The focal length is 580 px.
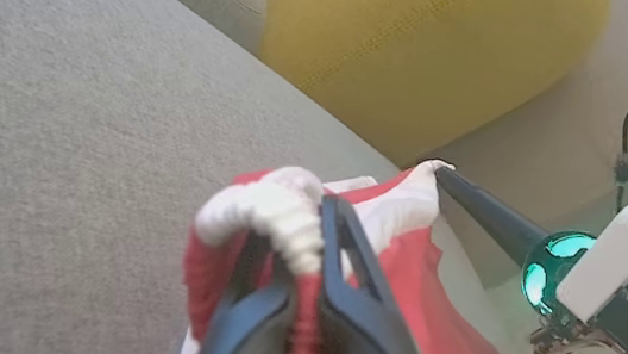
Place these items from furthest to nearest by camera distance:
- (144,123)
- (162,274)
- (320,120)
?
(320,120) → (144,123) → (162,274)

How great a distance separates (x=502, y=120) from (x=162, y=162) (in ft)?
2.287

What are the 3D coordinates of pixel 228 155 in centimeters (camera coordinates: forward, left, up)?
(26.2, 3.8, 1.0)

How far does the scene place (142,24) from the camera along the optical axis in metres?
0.261

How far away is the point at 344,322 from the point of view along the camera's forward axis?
0.252ft

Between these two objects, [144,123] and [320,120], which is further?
[320,120]

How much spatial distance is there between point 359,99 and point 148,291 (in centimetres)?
54.0

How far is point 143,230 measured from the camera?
0.595ft

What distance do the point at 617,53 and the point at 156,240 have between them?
30.19 inches

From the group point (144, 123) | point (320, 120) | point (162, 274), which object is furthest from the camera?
point (320, 120)

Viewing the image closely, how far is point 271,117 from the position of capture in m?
0.344

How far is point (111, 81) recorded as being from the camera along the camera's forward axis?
211mm

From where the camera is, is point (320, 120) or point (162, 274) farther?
point (320, 120)

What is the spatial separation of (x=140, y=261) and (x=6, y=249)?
44 mm

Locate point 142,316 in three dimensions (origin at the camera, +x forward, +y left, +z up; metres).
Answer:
(0.162, 0.048, -0.039)

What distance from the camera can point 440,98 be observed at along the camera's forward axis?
2.379 feet

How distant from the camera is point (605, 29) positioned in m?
0.788

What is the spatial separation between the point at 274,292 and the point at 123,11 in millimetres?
205

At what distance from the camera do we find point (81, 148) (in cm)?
17.6

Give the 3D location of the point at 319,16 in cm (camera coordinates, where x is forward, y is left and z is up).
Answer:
(63.4, -0.6, 17.6)

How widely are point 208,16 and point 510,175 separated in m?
0.472

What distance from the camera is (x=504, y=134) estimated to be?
818 millimetres
